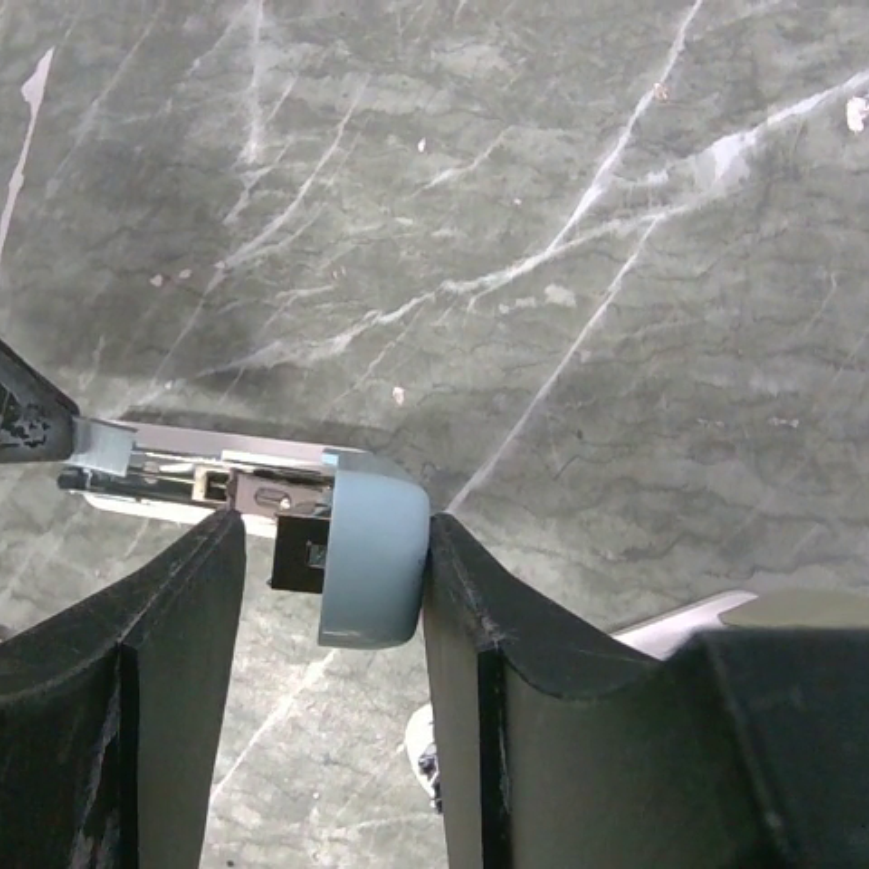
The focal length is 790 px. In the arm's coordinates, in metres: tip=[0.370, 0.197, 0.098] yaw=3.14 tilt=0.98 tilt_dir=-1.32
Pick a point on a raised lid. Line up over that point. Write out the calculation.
Raised lid: pixel (377, 553)
Where the gripper would land: (446, 512)
Error right in the picture: about 0.017 m, after correcting for the viewing angle (in raw pixels, the point is left of the landing spot)
Error up in the picture: about -0.002 m
Picture right, in the arm's axes = (cos(yaw), sin(yaw)) = (cos(3.14), sin(3.14)) = (-1.000, 0.002)
Picture up, in the arm's axes = (-sin(yaw), cos(yaw)) = (-0.002, -1.000)
Move = error right * picture right + error up * picture up = 0.017 * (-1.000, 0.002) + (-0.002) * (-0.002, -1.000) = (-0.017, 0.002) m
Target = tip + move = (0.370, 0.197) + (-0.017, 0.002) = (0.353, 0.199) m
Distance to move = sqrt((-0.017)^2 + 0.002^2) = 0.017 m
Already lined up (within 0.02 m)? 0.017 < 0.02, so yes
